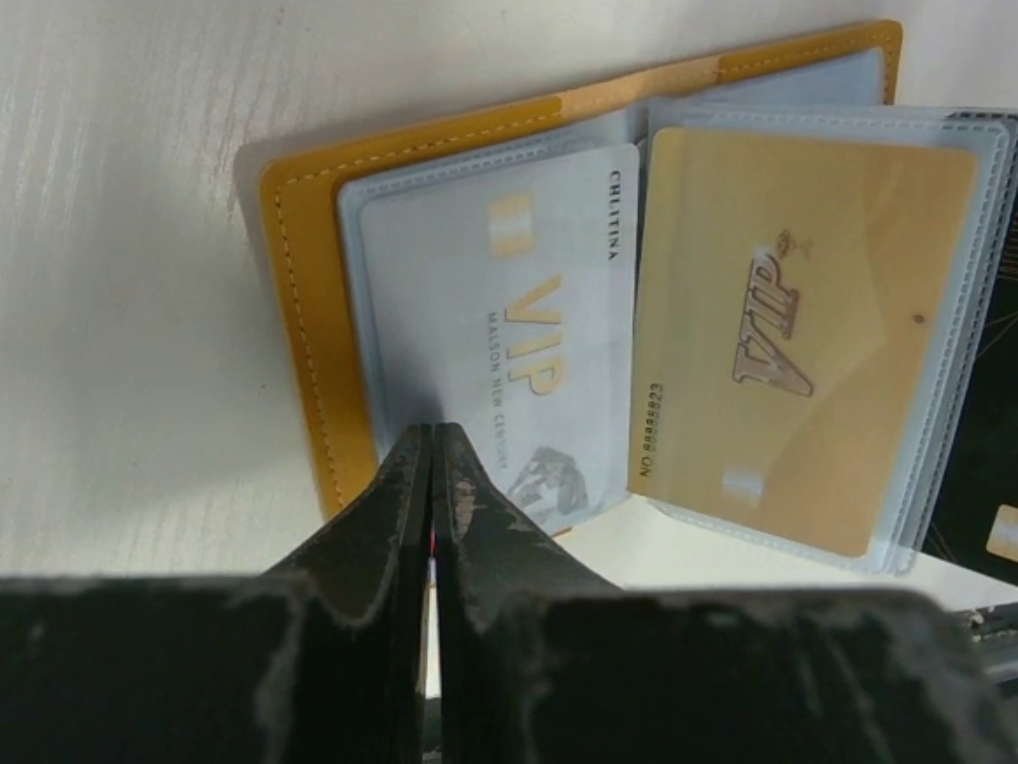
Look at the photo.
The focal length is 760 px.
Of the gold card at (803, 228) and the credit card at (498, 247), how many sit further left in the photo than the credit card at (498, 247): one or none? None
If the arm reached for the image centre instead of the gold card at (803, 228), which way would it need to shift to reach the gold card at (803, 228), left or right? Right
